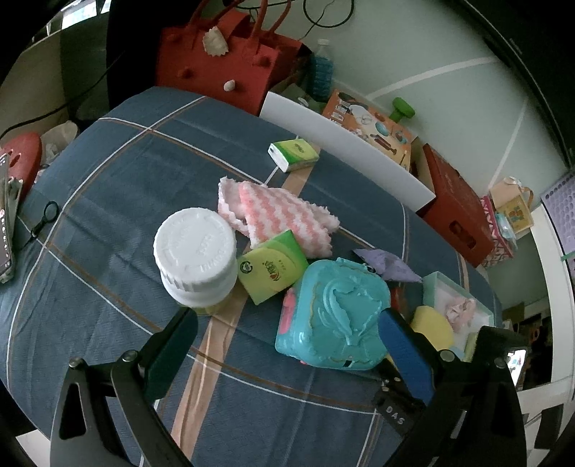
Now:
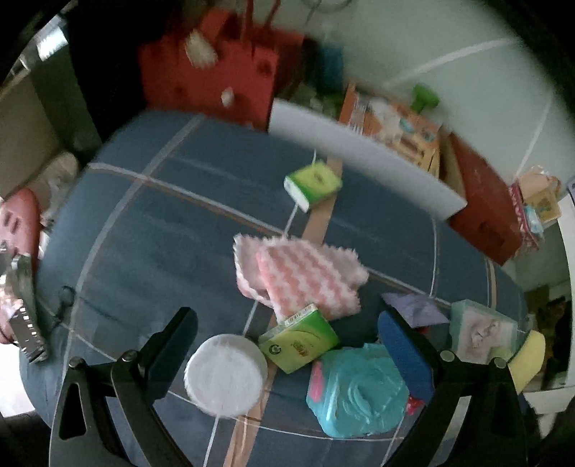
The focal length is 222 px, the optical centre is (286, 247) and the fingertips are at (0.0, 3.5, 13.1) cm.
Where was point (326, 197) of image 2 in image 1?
[305, 163]
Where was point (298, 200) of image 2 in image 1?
[279, 163]
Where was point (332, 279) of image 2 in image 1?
[306, 215]
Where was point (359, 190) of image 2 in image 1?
[334, 168]
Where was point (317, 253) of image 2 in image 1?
[292, 196]
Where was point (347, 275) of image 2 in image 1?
[320, 218]
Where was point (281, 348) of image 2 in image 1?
[252, 267]
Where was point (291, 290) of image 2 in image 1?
[267, 215]
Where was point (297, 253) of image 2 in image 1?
[275, 192]
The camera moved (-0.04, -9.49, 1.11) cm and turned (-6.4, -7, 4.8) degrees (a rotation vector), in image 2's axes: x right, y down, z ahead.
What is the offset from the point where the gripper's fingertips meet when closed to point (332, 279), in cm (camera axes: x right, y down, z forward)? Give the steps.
In image 1: (306, 215)
Lens distortion: small
Without the rotation = (306, 215) rotated by (6.4, 7, -4.8) degrees = (331, 186)
Disparity in y = 186 − 279 = -93 px
Pixels from centre = 186 − 247 = -61 px
Depth = (focal length × move down − pixels from centre × move ahead) / disparity = (222 × (-9.49) − (-61) × 1.11) / (-93) = (-2106.78 − (-67.71)) / (-93) = -2039.07 / (-93) = 21.9 cm
Right of the camera ≈ 4.7 cm
Down from the camera ≈ 3.3 cm
From the fingertips = (right, down, depth) − fingertips = (4.7, 3.3, 21.9) − (0.0, 3.5, 13.1) = (4.7, -0.2, 8.8) cm
Between the fingers? no
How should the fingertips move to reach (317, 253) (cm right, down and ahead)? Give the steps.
In image 1: (292, 196)
Lens distortion: small
Without the rotation = (292, 196) rotated by (6.4, 7, -4.8) degrees = (314, 167)
Disparity in y = 167 − 253 = -86 px
Pixels from centre = 167 − 247 = -80 px
Depth = (focal length × move down − pixels from centre × move ahead) / disparity = (222 × (-9.49) − (-80) × 1.11) / (-86) = (-2106.78 − (-88.8)) / (-86) = -2017.98 / (-86) = 23.5 cm
Right of the camera = (x − centre x) × depth / focal length = (317 − 286) × 23.5 / 222 = 3.3 cm
Down from the camera = (y − centre y) × depth / focal length = (253 − 247) × 23.5 / 222 = 0.6 cm
From the fingertips = (right, down, depth) − fingertips = (3.3, 0.6, 23.5) − (0.0, 3.5, 13.1) = (3.3, -2.9, 10.4) cm
Between the fingers? no
